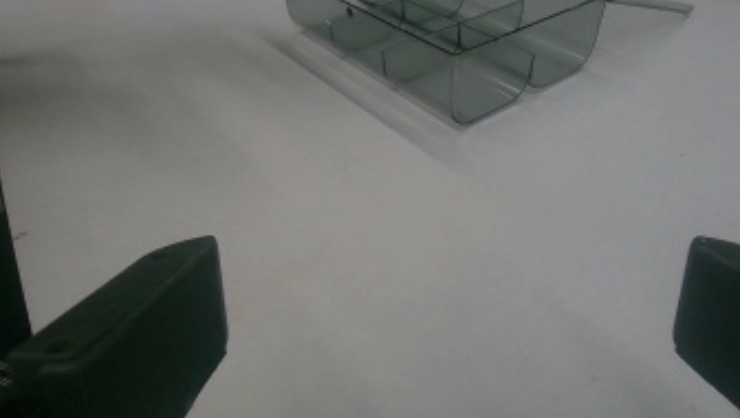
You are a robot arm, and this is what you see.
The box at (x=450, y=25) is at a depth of 13 inches.
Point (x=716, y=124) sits 10 inches from the camera.
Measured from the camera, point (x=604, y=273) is 7 inches away.
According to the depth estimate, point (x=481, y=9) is 14 inches from the camera.
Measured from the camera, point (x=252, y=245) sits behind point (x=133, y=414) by 6 inches.
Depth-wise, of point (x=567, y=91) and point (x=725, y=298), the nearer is point (x=725, y=298).
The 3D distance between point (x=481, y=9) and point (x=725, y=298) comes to 13 inches.
